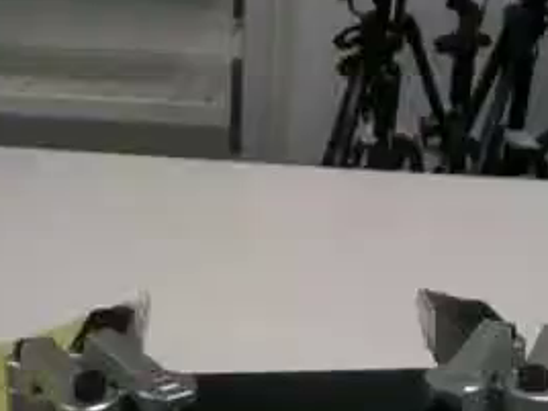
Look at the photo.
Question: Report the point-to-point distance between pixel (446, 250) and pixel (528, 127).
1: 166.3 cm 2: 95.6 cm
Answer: 2

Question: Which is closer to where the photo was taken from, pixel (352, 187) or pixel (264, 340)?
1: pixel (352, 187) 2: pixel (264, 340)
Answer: 2

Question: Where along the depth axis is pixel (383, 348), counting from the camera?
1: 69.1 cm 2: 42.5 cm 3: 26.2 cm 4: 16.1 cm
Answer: 2

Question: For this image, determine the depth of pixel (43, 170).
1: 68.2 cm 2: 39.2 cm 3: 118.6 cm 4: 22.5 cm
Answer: 1

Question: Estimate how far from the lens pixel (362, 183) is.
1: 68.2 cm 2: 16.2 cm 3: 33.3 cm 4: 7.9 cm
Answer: 1

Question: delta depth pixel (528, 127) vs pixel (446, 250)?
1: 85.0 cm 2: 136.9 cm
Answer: 1

